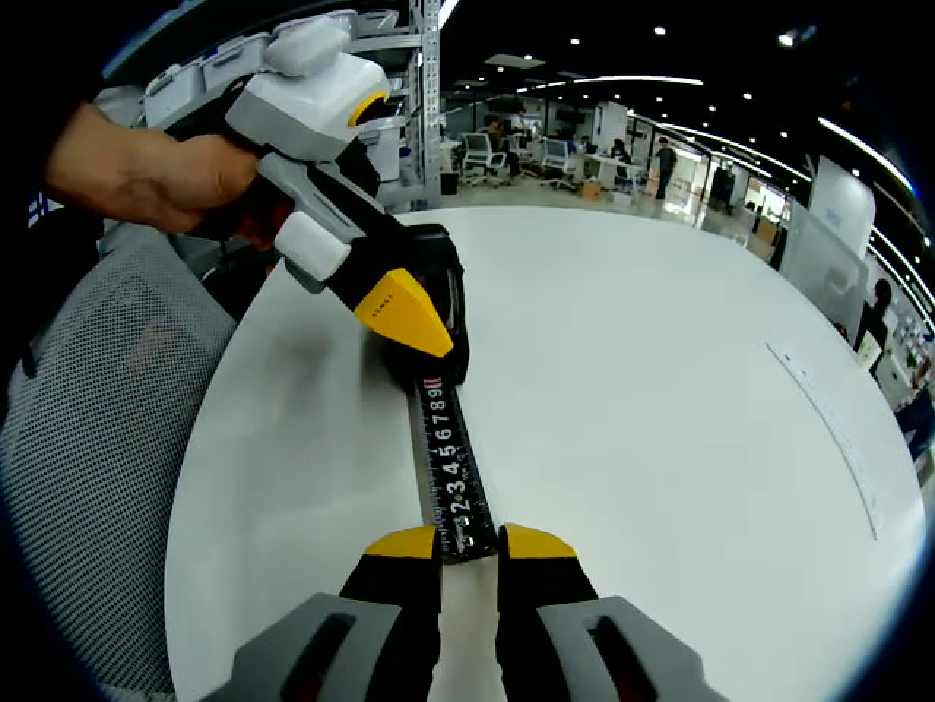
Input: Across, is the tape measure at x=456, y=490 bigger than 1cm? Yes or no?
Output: yes
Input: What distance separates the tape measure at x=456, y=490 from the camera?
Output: 12cm
